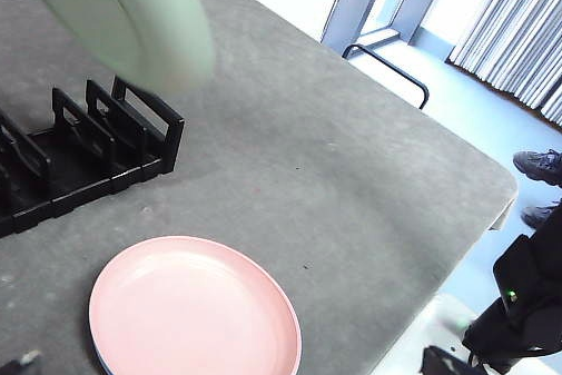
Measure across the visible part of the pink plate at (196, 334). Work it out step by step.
Real span ≈ 19.9 cm
Edge pixels: (94, 289), (295, 370)
Span in the image = √((295 - 94)² + (370 - 289)²) = 217 px
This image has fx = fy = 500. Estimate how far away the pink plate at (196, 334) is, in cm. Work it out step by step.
Depth = focal length · real span / span in the image = 500 · 19.9 / 217 = 45.9 cm
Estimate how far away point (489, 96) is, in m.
3.183
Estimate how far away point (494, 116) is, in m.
2.996
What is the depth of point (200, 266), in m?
0.540
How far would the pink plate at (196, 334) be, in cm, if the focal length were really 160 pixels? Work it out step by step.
Depth = focal length · real span / span in the image = 160 · 19.9 / 217 = 14.7 cm
